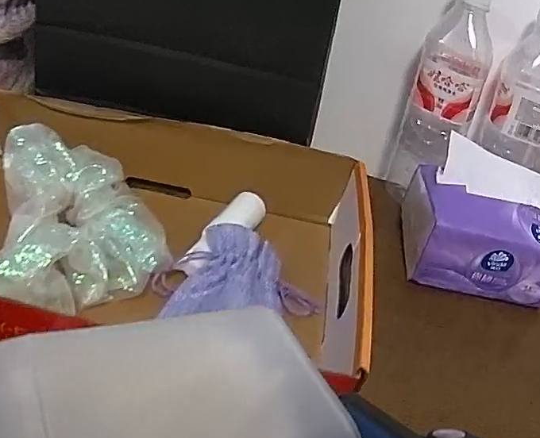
Camera-to-surface at (126, 214) range (centimeters)?
approximately 39.9 cm
depth check: the surface at (356, 19) vs the purple pouch at pixel (230, 274), which is farther
the surface at (356, 19)
how far apart the purple tissue pack at pixel (488, 243) and the surface at (356, 19)
Answer in centimeters.
approximately 24.5 cm
Is the shiny crumpled bag at pixel (71, 235) nearer the camera than the purple tissue pack at pixel (488, 243), or is it the reverse?
the shiny crumpled bag
In terms of distance from the camera, does the surface at (286, 53) exceed the frosted plastic container at pixel (159, 433)? (yes/no)
yes
Check whether the surface at (534, 424) lies at a greater depth than the surface at (13, 42). (yes/no)
no
